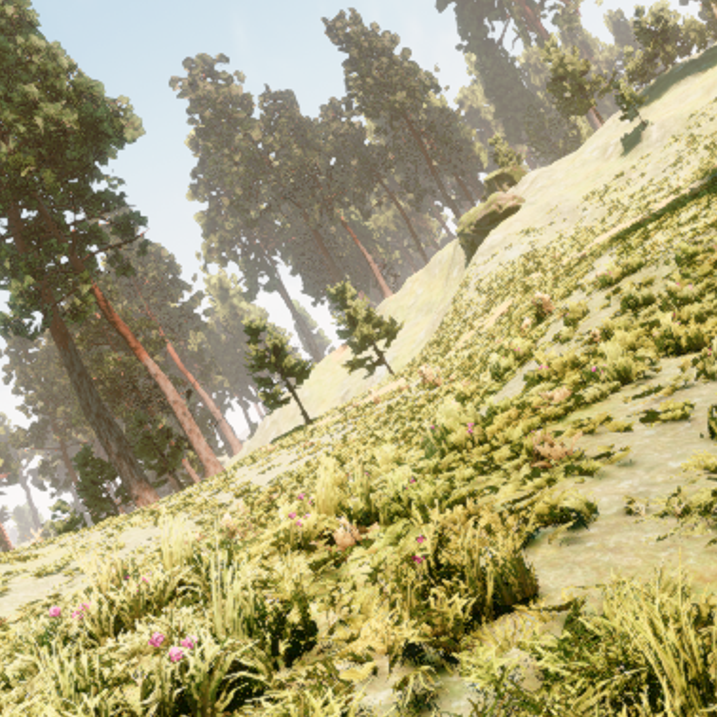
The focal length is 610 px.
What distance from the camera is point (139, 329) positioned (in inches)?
2150

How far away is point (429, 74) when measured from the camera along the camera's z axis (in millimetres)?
67113

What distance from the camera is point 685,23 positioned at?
58.4 meters

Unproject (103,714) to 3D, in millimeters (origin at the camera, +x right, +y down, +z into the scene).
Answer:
(-893, 1270, 2488)

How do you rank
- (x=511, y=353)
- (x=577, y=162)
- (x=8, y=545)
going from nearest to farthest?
(x=511, y=353) → (x=577, y=162) → (x=8, y=545)

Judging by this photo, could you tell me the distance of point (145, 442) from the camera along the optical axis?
40.4m

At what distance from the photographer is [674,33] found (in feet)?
195

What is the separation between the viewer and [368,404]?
26.3 meters

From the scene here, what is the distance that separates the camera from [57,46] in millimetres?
41477

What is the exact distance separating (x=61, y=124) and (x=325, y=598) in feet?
125

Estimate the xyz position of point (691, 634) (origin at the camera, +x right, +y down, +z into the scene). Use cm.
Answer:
(93, 77, 165)

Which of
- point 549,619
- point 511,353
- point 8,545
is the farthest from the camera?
point 8,545

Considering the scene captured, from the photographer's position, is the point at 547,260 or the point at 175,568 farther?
the point at 547,260

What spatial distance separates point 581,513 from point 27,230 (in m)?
42.5

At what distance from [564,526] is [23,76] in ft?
138

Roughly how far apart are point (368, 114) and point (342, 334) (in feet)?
118

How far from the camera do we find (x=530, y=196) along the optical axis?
43639mm

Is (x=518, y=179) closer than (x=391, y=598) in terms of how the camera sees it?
No

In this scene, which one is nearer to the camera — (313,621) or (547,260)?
(313,621)

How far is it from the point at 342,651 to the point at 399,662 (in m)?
0.29

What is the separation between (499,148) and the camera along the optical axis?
182ft

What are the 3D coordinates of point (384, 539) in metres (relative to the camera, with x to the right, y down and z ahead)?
(0.19, 1.11, 3.92)

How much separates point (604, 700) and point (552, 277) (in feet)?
76.7
